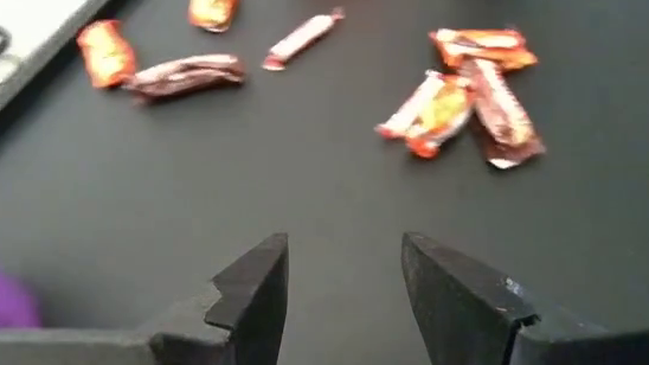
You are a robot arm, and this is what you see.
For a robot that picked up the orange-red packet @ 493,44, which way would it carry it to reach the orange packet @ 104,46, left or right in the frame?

left

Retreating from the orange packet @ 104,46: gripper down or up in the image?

down

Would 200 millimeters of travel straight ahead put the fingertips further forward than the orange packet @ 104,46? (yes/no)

no

